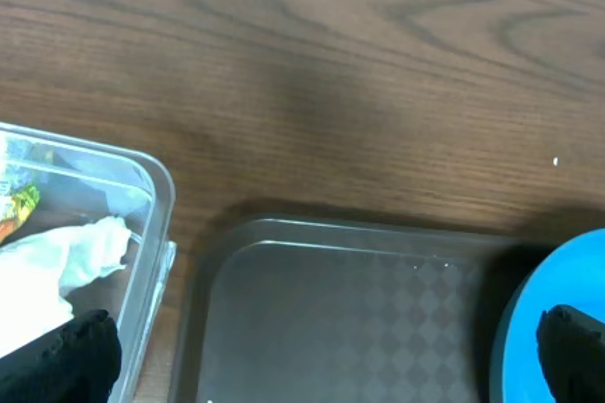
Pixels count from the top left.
Input: Report the depth value at the white tissue @ [4, 292]. (Unit: millimeters)
Output: 228 mm
Input: what sideways move puts the gripper in line with the white tissue @ [4, 292] in millimeters?
Output: 162 mm left
